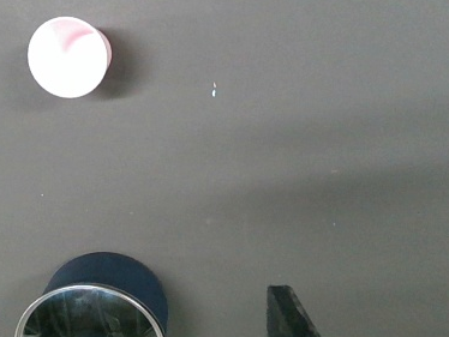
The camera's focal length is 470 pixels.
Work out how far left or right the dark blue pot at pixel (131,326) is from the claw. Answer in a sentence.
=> My estimate is 2.6 cm left.
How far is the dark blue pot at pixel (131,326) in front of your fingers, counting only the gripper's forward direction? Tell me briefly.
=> Something like 35.5 cm.
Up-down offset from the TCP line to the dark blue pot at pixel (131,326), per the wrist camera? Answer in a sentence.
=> Moving 18.3 cm down aligns it.
